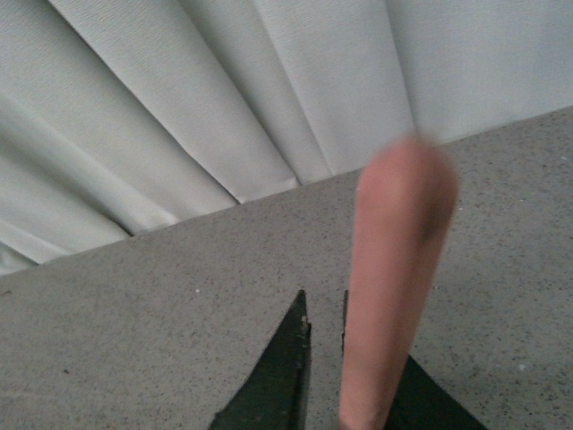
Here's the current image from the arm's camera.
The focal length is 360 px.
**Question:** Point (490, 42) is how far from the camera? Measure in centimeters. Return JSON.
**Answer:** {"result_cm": 29.3}

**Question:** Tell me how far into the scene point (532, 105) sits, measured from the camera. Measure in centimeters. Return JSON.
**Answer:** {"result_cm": 33.5}

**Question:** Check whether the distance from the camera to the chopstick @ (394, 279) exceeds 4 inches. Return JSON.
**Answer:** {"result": false}

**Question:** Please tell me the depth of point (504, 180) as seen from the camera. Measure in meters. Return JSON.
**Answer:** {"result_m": 0.325}

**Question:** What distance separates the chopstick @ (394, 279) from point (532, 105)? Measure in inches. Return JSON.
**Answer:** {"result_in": 15.0}

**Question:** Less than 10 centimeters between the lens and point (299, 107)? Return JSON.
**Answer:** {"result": false}

